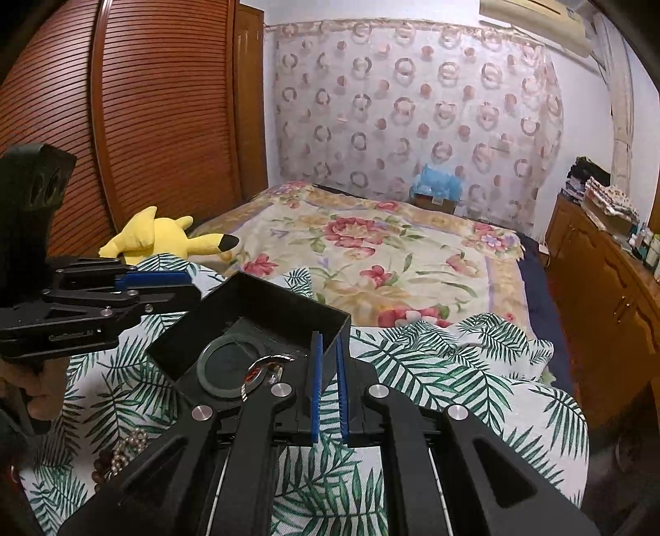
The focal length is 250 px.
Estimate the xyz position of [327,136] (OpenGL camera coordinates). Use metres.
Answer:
(-0.012, 1.147, -1.830)

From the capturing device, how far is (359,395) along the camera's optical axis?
3.10 inches

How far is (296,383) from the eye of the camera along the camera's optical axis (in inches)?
3.42

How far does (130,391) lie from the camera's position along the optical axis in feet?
0.606

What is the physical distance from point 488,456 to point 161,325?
1.081 ft

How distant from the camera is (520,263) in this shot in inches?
34.30

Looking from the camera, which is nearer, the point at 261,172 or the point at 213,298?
the point at 213,298

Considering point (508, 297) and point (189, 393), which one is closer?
point (189, 393)

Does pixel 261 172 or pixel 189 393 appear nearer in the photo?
pixel 189 393

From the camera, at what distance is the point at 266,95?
1.790 meters

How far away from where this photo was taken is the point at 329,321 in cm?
20.9

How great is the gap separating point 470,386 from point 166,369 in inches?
11.07

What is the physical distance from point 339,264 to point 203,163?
31.70 inches

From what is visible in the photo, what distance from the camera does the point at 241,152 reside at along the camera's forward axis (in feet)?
3.940

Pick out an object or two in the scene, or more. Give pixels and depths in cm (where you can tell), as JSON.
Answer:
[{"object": "open black jewelry box", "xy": [248, 313], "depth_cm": 26.2}, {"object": "silver bangle", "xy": [264, 373]}, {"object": "palm-leaf bedspread", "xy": [433, 371], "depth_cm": 21.4}]

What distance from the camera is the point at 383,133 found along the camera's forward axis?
1.650 m

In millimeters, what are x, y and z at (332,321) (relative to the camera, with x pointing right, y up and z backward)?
(3, -35, -208)

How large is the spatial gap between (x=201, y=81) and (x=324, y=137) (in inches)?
48.20
